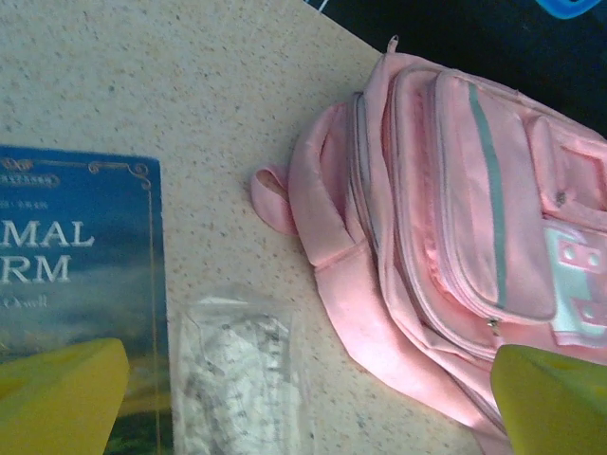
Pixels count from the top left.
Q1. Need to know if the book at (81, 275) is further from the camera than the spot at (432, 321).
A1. no

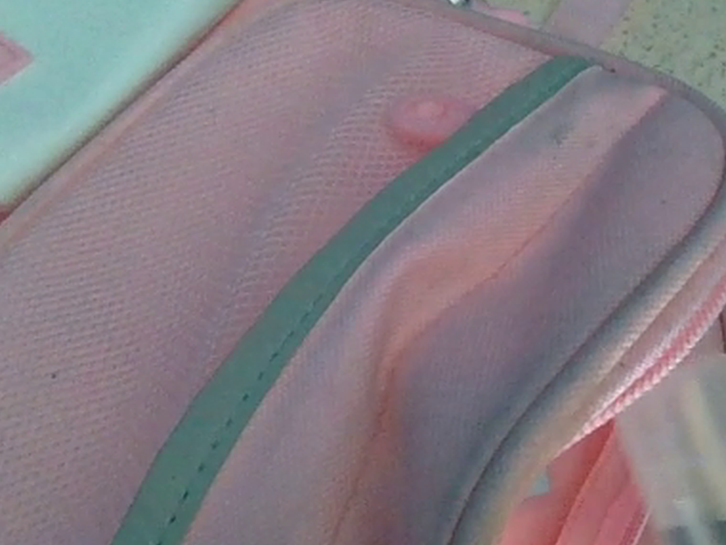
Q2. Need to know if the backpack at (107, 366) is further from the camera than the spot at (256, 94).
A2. no

